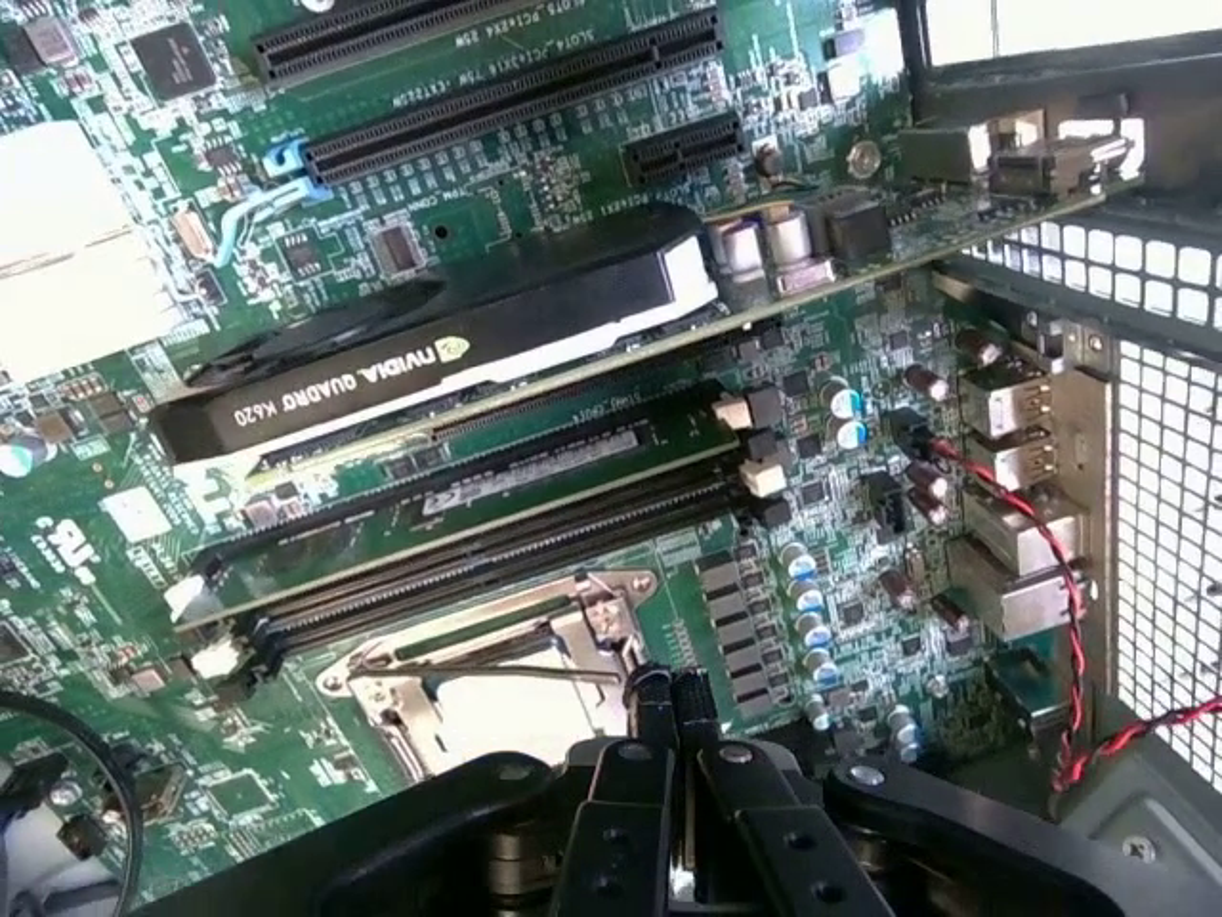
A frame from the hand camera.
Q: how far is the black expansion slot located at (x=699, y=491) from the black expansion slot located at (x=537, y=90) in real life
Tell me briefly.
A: Roughly 4.1 in in a straight line.
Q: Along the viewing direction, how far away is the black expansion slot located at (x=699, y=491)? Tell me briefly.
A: 8.0 in, roughly.
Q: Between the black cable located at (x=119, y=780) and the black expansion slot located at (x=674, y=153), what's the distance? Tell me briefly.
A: About 8.3 in, straight-line.
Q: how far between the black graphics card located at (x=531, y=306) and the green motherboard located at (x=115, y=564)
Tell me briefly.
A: Straight line: 6.0 in.
